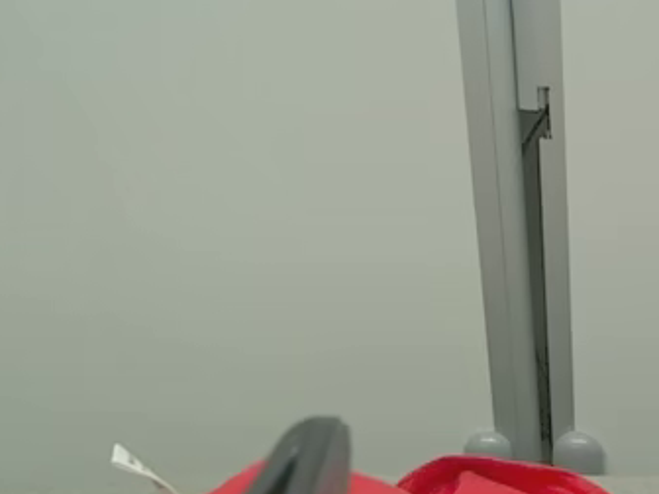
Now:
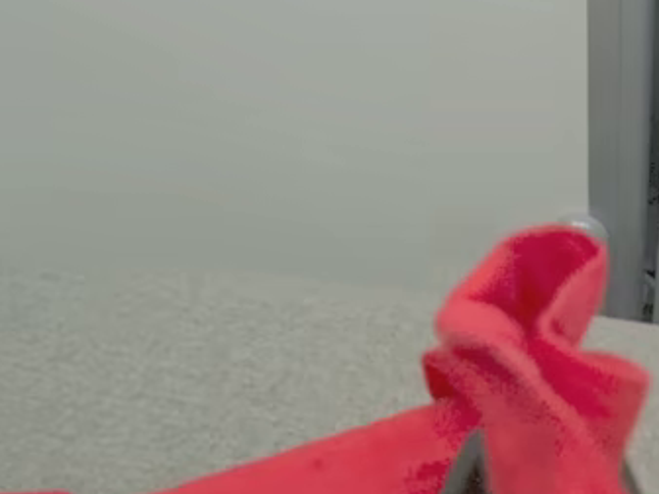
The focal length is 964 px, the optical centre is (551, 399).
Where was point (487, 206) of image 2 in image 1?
[412, 437]
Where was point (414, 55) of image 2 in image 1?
[350, 326]
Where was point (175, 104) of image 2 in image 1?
[149, 380]
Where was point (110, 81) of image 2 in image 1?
[93, 365]
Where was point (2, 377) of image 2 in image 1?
out of view
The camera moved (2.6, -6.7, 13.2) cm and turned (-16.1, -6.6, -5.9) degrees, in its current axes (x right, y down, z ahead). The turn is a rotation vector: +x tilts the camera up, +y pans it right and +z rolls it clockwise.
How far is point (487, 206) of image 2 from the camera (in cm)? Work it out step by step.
In image 1: (412, 437)
Lens distortion: small
Corrected for the turn = (412, 437) rotated by (16.1, 6.6, 5.9) degrees = (533, 153)
Shift in y = 153 - 206 = -53 px
Pixels from centre = 153 - 399 = -246 px
Depth = (focal length * move down - pixels from centre * move ahead) / shift = (964 * (-6.7) - (-246) * 13.2) / (-53) = (-6458.8 - (-3247.2)) / (-53) = -3211.6 / (-53) = 60.6 cm
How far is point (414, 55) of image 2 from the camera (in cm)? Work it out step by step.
In image 1: (350, 326)
Lens distortion: small
Corrected for the turn = (350, 326) rotated by (16.1, 6.6, 5.9) degrees = (478, 28)
Shift in x = 478 - 414 = 64 px
Pixels from centre = 478 - 551 = -73 px
Depth = (focal length * move right - pixels from centre * move ahead) / shift = (964 * 2.6 - (-73) * 13.2) / 64 = (2506.4 - (-963.6)) / 64 = 3470 / 64 = 54.2 cm
